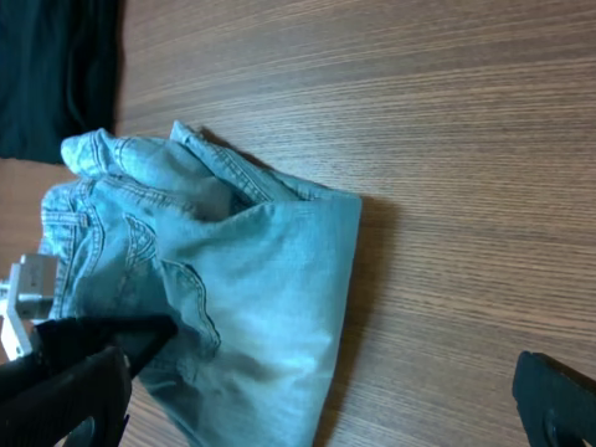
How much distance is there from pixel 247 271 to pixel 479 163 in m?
0.165

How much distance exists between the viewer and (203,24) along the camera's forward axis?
1.175ft

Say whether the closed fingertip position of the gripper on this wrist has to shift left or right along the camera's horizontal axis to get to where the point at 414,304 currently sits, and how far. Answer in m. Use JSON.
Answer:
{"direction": "right", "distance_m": 0.067}

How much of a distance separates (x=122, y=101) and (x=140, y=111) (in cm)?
3.3

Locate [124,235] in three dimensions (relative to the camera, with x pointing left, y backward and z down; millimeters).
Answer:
(131, -319, 9)

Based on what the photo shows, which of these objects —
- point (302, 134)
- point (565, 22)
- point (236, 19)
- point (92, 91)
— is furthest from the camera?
point (92, 91)

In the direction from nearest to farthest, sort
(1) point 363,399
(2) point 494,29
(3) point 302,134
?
(2) point 494,29, (1) point 363,399, (3) point 302,134

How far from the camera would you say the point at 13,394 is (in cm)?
26.6

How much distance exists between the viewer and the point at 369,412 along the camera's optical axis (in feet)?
0.889

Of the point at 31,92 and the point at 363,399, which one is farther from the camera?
the point at 31,92

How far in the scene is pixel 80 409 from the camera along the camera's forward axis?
79 mm

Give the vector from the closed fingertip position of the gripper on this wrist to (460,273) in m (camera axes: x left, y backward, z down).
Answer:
(-0.091, -0.143, -0.004)

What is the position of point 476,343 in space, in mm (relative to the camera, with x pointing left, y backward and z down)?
(-107, -233, 72)

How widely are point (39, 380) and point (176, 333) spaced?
0.296 feet

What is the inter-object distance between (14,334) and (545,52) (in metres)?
0.387

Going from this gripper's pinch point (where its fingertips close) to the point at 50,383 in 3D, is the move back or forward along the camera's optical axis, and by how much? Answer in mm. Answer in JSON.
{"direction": "back", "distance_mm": 18}

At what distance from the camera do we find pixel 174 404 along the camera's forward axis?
0.327 m

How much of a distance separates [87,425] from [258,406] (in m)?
0.228

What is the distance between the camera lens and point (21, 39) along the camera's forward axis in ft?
1.529

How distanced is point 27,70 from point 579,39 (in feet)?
1.557

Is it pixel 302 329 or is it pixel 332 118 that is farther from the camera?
pixel 332 118

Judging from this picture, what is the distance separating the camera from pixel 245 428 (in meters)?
0.302

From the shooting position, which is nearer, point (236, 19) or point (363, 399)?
point (363, 399)

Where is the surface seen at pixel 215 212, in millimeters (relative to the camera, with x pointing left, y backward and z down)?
(60, -305, -8)

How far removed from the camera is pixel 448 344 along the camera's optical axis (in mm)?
242

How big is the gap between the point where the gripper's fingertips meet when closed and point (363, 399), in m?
0.202

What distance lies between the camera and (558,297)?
20.9 cm
